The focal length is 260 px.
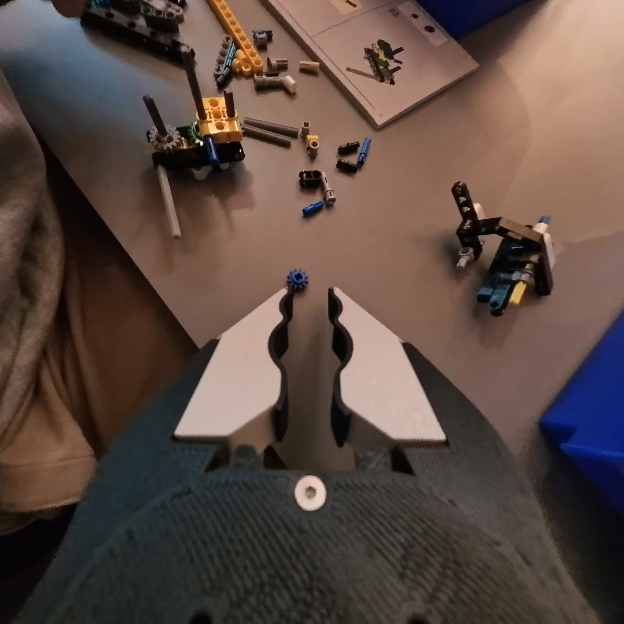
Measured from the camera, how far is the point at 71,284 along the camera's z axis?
6.64 inches

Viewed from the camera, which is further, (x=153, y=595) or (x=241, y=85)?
(x=241, y=85)

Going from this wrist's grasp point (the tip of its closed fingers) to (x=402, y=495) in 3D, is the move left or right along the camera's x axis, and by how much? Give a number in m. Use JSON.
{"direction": "right", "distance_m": 0.017}

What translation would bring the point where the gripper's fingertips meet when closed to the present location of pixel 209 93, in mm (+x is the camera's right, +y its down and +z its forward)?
(-75, -146, 39)

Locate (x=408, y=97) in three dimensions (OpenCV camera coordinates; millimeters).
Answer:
(78, -175, 213)

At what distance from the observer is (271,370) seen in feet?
0.27

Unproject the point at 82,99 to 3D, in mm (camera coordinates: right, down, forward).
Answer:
(-155, -143, 176)

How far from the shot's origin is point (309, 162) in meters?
0.19

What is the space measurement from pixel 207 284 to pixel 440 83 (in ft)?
0.84

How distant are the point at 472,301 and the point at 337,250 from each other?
102mm

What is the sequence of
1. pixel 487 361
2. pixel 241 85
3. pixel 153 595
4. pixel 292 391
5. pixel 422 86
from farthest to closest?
pixel 422 86
pixel 241 85
pixel 487 361
pixel 292 391
pixel 153 595

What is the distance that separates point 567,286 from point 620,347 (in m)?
0.05

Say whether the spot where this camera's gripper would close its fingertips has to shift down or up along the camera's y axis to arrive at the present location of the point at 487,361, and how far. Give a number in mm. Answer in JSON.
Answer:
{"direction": "down", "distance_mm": 48}

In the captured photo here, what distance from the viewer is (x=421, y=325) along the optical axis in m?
0.18

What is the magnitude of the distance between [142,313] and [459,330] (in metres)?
0.21

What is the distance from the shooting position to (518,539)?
47 mm

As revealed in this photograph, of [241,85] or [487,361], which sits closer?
[487,361]

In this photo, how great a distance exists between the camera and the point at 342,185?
19.1 centimetres

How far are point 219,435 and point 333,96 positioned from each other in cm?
25.2

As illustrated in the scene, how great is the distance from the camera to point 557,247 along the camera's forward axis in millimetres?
206

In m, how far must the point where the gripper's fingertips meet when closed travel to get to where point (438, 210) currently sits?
0.12

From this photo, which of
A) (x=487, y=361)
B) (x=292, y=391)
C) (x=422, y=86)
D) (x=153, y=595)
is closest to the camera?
(x=153, y=595)

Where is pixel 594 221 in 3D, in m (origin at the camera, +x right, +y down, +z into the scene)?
(0.235, -0.075, 0.217)

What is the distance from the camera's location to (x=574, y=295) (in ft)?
0.65

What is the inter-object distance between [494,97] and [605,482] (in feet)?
0.97

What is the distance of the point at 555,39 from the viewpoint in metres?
0.26

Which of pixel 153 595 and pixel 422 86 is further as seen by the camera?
pixel 422 86
